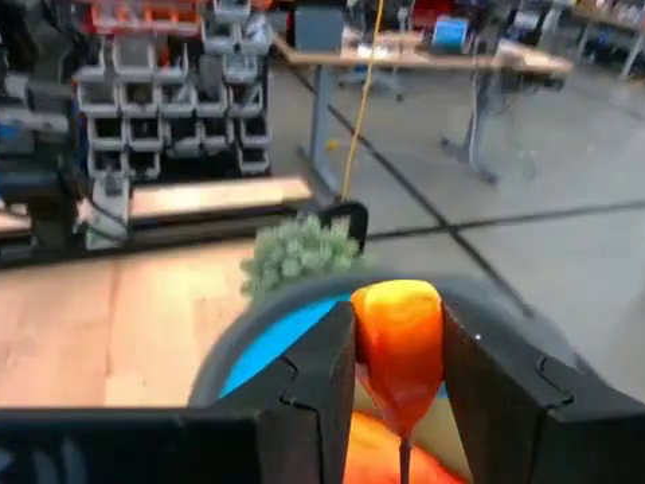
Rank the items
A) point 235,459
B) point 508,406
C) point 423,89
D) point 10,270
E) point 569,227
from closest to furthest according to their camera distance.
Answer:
point 235,459 → point 508,406 → point 10,270 → point 569,227 → point 423,89

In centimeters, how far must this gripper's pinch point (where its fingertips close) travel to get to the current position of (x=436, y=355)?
1.4

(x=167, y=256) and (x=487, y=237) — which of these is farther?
(x=487, y=237)

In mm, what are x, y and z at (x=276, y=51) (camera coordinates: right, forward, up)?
(-225, 2174, 943)

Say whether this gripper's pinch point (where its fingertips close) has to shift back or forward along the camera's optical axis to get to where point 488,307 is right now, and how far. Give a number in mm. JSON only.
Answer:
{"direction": "forward", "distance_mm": 162}

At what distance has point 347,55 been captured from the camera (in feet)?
6.97

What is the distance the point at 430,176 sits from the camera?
9.230 feet

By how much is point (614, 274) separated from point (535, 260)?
400 millimetres

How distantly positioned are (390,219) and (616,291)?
1.15 meters

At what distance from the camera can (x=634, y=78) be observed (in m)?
5.45

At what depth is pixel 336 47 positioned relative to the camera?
2113mm

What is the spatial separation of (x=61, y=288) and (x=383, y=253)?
1.67 meters

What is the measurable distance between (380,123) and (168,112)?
1923 mm

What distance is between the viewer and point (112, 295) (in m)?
0.56

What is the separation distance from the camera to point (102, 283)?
1.899ft

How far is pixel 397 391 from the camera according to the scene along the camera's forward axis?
100 millimetres

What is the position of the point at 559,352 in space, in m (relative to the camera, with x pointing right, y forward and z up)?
(0.140, 0.245, -0.065)

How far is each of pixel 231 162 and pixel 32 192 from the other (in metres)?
1.82

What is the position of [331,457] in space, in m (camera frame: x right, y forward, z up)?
(0.002, 0.069, -0.034)

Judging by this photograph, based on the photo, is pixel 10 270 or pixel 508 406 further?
pixel 10 270

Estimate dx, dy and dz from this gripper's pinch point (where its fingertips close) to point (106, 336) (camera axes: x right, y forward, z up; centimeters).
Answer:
(-26.2, 40.0, -8.9)

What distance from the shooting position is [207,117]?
2170 millimetres

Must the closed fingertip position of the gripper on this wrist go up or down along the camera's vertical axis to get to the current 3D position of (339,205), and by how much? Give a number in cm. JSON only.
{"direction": "up", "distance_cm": 7.5}

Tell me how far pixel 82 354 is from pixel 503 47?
2924 mm

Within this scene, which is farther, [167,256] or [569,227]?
[569,227]

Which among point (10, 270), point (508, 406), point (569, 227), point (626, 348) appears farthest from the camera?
point (569, 227)

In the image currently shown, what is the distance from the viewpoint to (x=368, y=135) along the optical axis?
3.31 metres
